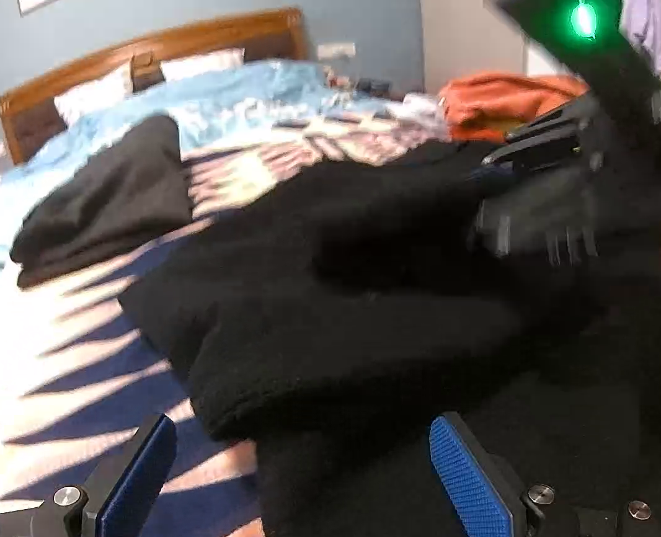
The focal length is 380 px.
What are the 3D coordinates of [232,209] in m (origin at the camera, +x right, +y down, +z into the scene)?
(-0.089, -0.055, 0.345)

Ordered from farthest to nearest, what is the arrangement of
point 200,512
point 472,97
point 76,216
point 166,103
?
point 166,103
point 472,97
point 76,216
point 200,512

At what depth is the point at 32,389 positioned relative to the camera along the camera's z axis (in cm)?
18.4

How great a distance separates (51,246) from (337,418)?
332 millimetres

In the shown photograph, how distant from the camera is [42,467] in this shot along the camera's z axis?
0.14 metres

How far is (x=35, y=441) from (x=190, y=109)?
114.6 centimetres

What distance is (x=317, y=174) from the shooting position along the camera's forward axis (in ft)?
1.08

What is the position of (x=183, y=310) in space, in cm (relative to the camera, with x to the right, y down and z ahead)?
(-7.4, 2.0, 18.3)

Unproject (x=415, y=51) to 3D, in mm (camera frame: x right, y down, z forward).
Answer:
(573, -1432, 2187)

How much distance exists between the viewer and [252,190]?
0.38 m

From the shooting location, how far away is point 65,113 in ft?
4.75

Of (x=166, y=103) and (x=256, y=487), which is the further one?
(x=166, y=103)

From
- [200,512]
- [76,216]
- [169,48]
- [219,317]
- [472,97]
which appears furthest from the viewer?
[169,48]

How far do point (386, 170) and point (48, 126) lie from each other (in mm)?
2045

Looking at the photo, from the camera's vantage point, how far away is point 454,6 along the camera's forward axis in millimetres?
1772

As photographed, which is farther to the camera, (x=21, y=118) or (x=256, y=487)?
(x=21, y=118)

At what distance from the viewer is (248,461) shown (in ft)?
0.49

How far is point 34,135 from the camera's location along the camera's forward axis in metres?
1.50

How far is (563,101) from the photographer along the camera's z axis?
427 mm

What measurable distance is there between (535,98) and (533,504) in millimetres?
515

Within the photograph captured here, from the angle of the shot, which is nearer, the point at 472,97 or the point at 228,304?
the point at 228,304

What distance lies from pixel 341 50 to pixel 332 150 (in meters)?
1.96

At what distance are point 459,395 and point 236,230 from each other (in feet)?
0.64
